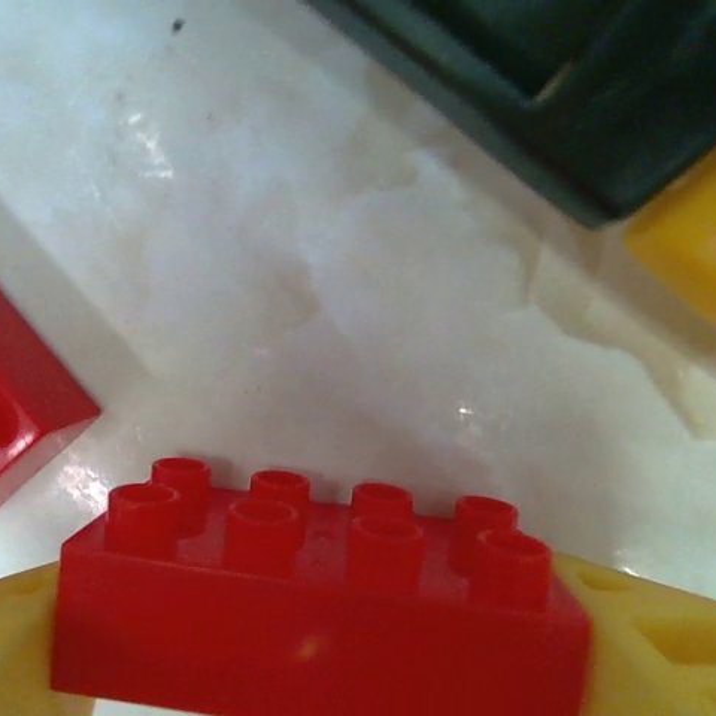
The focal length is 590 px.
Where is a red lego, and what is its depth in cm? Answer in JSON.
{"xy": [266, 600], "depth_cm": 6.9}
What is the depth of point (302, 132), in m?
0.096
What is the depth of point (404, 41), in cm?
6.3
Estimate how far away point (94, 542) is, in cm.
7.5
